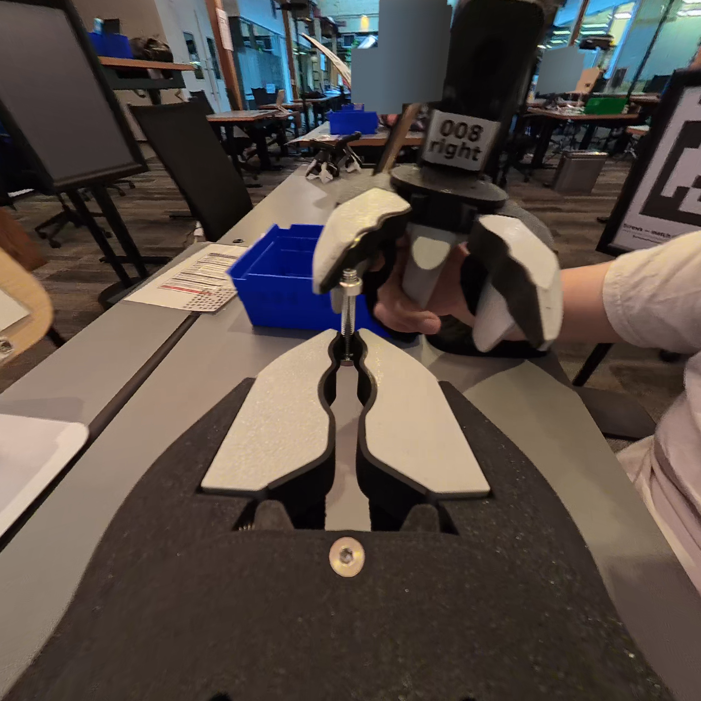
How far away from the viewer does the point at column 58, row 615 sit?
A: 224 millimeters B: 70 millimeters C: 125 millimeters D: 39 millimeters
A: 224 millimeters
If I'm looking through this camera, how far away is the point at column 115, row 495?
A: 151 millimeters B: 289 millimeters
B: 289 millimeters
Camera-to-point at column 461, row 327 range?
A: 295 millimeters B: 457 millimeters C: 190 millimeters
B: 457 millimeters
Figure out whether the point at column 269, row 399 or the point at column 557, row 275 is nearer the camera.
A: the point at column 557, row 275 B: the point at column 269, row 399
B: the point at column 269, row 399
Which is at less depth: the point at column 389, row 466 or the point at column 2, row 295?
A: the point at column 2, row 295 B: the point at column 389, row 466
B: the point at column 389, row 466
